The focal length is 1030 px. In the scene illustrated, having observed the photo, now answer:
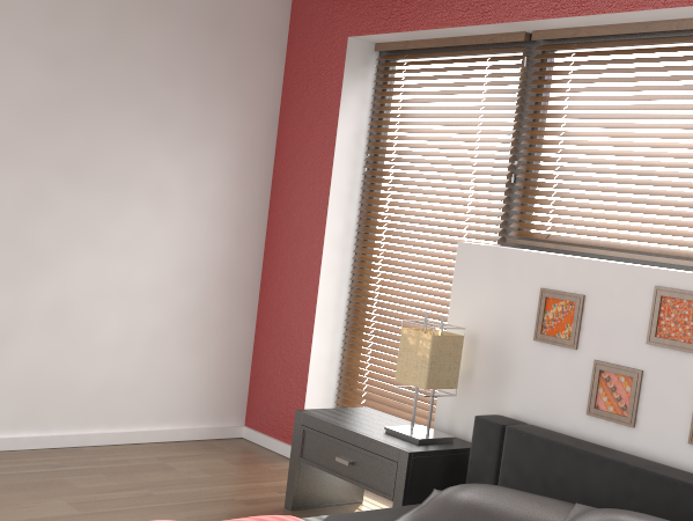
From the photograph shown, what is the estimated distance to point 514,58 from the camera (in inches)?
174

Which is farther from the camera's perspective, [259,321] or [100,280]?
[259,321]

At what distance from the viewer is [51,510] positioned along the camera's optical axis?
3881 mm

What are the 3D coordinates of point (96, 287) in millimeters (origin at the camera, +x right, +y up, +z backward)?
(-1189, -130, -4859)

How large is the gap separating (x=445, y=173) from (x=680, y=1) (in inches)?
56.6

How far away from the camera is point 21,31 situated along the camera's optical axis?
4.51 meters

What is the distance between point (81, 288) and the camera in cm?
481

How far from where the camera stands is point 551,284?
12.6ft

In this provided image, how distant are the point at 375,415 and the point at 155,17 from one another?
2149 millimetres

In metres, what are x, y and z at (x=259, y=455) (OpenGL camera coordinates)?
(-0.44, -0.98, -5.13)

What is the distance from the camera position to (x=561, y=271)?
12.5 feet

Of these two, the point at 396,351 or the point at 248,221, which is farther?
the point at 248,221

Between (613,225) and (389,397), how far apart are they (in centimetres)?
145

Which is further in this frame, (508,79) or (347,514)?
(508,79)

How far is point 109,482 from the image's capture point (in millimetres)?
4344

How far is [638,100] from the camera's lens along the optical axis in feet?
12.9

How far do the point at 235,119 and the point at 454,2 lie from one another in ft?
4.40

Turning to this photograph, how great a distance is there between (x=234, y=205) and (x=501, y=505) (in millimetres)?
2656

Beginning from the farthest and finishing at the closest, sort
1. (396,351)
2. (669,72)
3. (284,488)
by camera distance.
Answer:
1. (396,351)
2. (284,488)
3. (669,72)

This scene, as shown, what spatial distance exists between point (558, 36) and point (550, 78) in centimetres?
19

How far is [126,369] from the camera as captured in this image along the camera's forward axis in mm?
5004

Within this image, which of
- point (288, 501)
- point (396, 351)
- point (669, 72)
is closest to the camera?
point (669, 72)

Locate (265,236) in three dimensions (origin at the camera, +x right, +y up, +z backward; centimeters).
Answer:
(-43, 12, -545)
